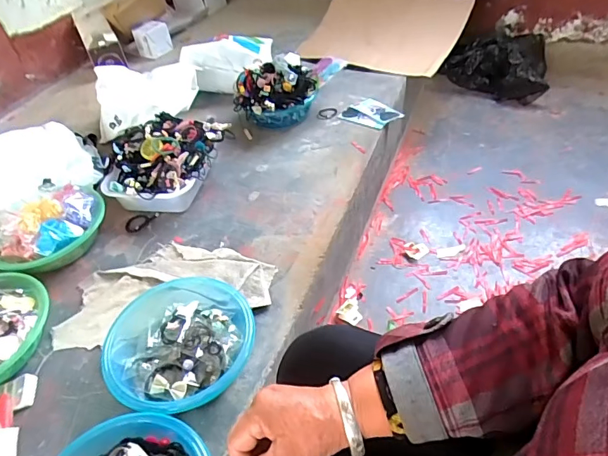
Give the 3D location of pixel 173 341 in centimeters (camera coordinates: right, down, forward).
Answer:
(-20.1, 17.6, 69.4)

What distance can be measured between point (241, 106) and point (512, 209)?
2.495 ft

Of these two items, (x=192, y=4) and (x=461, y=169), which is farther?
(x=192, y=4)

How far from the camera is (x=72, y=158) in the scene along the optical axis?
3.754ft

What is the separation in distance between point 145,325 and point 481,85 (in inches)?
54.79

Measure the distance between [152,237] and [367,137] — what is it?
1.889 ft

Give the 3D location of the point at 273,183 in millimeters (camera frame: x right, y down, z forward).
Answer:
(-72, -105, 1057)

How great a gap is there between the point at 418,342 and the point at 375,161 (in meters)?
0.791

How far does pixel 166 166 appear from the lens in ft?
3.131

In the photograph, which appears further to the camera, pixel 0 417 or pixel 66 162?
pixel 66 162

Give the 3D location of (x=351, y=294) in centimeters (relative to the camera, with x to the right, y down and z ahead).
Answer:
(10.9, 15.1, 102.2)

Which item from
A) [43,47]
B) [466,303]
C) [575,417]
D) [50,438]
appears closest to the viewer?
[575,417]

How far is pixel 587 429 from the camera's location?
0.212 m

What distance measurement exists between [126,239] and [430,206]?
0.774 meters

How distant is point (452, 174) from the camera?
1301mm

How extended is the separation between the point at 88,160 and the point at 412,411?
107.5 centimetres

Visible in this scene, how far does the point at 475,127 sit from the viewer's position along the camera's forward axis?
57.16 inches

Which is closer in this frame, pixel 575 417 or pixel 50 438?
pixel 575 417

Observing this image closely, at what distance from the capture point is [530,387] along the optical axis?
1.105ft

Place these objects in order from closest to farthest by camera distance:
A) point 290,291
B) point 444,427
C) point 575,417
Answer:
point 575,417 < point 444,427 < point 290,291

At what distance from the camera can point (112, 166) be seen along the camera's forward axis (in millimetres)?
1016

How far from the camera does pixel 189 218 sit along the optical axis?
1008 mm

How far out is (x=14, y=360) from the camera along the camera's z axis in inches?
27.98
